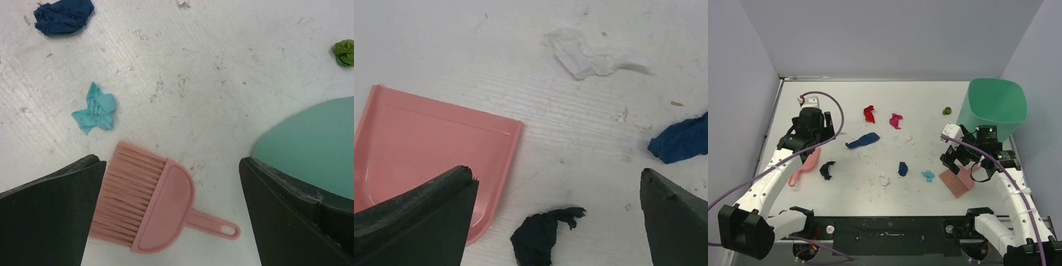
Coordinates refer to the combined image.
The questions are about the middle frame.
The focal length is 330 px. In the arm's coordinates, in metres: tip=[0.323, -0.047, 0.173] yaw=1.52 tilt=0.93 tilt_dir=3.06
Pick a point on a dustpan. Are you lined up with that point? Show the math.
Dustpan: pixel (428, 147)
Going straight down, the gripper lands at: (557, 161)
Offset right in the image ~ -0.123 m
Offset up in the image ~ 0.013 m
Image right, in the arm's axes = (cos(yaw), sin(yaw)) = (cos(1.52), sin(1.52)) = (0.051, 0.999)
Image up, in the arm's axes = (-sin(yaw), cos(yaw)) = (-0.999, 0.051)
Move = offset right * image right + offset up * image up = -0.123 * (0.051, 0.999) + 0.013 * (-0.999, 0.051) = (-0.019, -0.122) m
Goal = tip + move = (0.323, -0.047) + (-0.019, -0.122) = (0.304, -0.169) m
Length of the move = sqrt((-0.019)**2 + (-0.122)**2) = 0.123 m
Lined up (within 0.02 m)? 0.123 >= 0.02, so no
